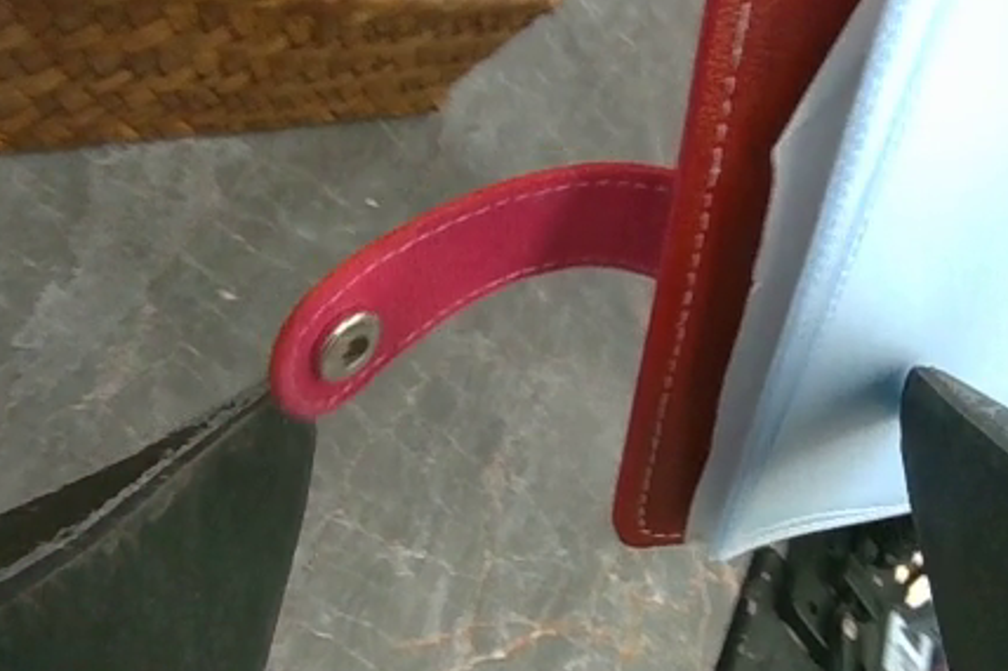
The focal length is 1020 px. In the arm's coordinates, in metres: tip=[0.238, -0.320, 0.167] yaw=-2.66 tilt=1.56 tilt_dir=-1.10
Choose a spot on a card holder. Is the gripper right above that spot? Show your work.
Card holder: at (679, 229)
Where the gripper would land: (603, 394)
Error right in the picture ≈ -0.011 m, ignoring height (the point only appears right of the landing spot because of the viewpoint)
Error up in the picture ≈ 0.009 m
Picture right, in the arm's axes = (cos(yaw), sin(yaw)) = (cos(-2.66), sin(-2.66)) = (-0.886, -0.463)
Picture up, in the arm's axes = (-sin(yaw), cos(yaw)) = (0.463, -0.886)
Move = error right · picture right + error up · picture up = -0.011 · (-0.886, -0.463) + 0.009 · (0.463, -0.886) = (0.014, -0.003) m
Goal = tip + move = (0.238, -0.320) + (0.014, -0.003) = (0.252, -0.323) m
Distance to move = √(0.014² + (-0.003)²) = 0.014 m
Lined up (within 0.02 m)? 0.014 < 0.02, so yes
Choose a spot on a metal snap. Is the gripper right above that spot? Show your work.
Metal snap: at (347, 351)
Where the gripper would land: (603, 394)
Error right in the picture ≈ -0.037 m
Error up in the picture ≈ -0.006 m, ignoring height (the point only appears above the landing spot because of the viewpoint)
Picture right, in the arm's axes = (cos(yaw), sin(yaw)) = (cos(-2.66), sin(-2.66)) = (-0.886, -0.463)
Picture up, in the arm's axes = (-sin(yaw), cos(yaw)) = (0.463, -0.886)
Move = error right · picture right + error up · picture up = -0.037 · (-0.886, -0.463) + (-0.006) · (0.463, -0.886) = (0.030, 0.022) m
Goal = tip + move = (0.238, -0.320) + (0.030, 0.022) = (0.268, -0.298) m
Distance to move = √(0.030² + 0.022²) = 0.037 m
Lined up (within 0.02 m)? 0.037 ≥ 0.02, so no
